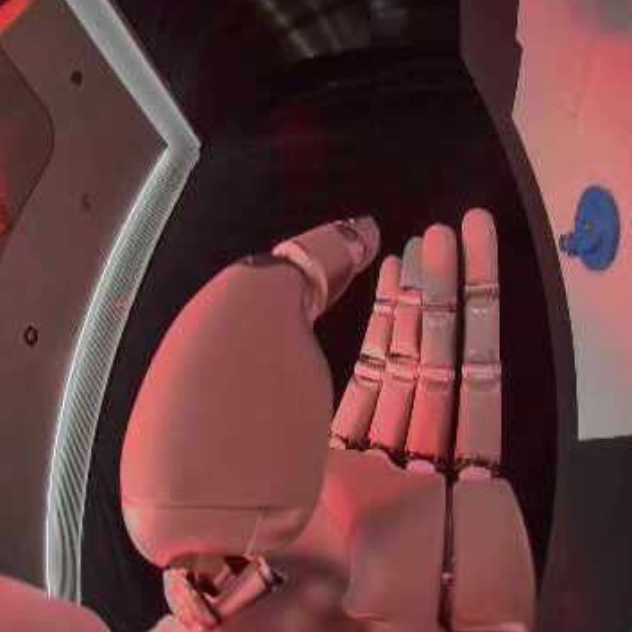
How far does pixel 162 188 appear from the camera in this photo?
4.561 ft

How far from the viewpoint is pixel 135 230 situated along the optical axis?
1287 millimetres

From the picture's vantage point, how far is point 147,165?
1.31 m

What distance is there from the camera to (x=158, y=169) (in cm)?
136.5

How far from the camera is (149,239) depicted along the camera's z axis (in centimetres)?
136.1

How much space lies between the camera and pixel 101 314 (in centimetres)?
115.8

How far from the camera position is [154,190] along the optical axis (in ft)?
4.44

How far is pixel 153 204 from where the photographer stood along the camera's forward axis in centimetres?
135.8

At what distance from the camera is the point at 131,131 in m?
1.15
